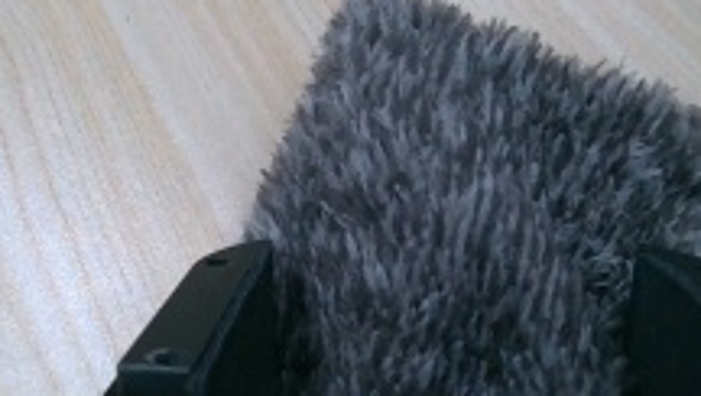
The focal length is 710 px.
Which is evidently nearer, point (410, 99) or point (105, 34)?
point (410, 99)

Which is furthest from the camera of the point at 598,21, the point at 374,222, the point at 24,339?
the point at 598,21

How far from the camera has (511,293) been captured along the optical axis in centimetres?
8.5

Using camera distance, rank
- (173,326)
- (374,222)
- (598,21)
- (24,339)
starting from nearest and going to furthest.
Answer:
(173,326), (374,222), (24,339), (598,21)

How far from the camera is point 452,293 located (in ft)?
0.279

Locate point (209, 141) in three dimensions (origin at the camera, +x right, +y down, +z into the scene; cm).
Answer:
(-2.6, -1.0, 13.1)

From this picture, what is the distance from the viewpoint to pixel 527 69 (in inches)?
4.16

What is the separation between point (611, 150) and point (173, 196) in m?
0.074

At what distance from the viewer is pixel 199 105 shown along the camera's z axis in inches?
5.31

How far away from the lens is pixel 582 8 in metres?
0.141

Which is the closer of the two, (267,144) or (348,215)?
(348,215)

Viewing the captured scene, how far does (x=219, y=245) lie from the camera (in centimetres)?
12.1

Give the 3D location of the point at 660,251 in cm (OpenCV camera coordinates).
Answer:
(3.7, 0.6, 8.2)

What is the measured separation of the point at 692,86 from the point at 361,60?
0.067 meters

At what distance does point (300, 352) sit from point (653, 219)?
0.051 metres

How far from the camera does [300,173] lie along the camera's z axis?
10.0cm

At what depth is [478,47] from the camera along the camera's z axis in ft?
0.353

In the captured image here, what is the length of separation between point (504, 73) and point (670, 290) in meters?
0.043

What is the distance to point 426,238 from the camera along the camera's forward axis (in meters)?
0.089

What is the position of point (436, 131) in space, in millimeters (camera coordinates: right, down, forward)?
(12, -9, 100)

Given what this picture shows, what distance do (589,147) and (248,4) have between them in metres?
0.079

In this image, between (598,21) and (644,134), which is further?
(598,21)

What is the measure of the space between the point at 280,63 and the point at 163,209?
0.120 feet
